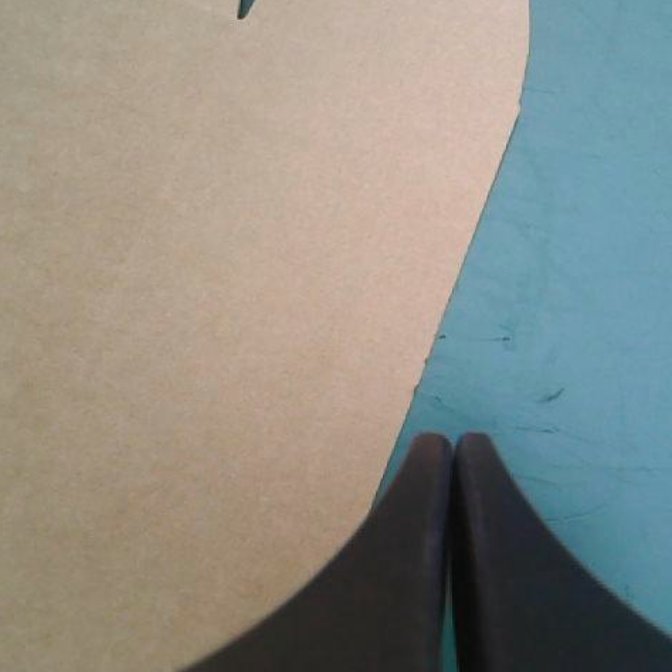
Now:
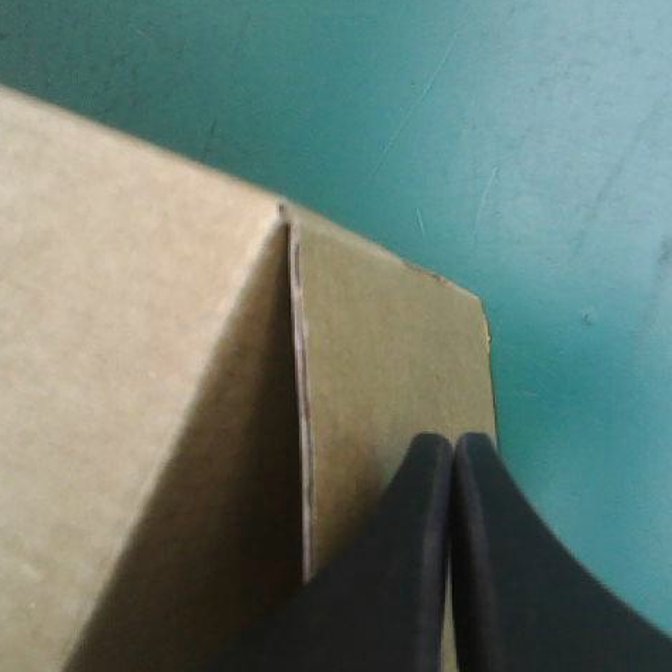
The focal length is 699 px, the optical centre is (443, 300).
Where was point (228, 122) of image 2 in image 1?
out of view
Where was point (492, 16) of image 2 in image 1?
out of view
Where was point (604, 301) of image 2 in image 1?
out of view
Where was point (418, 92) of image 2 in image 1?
out of view
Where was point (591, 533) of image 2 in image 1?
[578, 166]
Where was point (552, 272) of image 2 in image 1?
out of view
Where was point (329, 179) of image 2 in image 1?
out of view
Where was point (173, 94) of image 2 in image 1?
out of view
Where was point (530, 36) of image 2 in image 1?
out of view
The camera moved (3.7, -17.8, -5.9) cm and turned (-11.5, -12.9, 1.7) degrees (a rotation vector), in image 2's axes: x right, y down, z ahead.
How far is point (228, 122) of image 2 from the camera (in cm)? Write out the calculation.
Same point in image 1: out of view, so can't triangulate
Estimated depth ≈ 29.9 cm
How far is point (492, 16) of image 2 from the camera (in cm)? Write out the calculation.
Same point in image 1: out of view, so can't triangulate
Estimated depth ≈ 27.4 cm
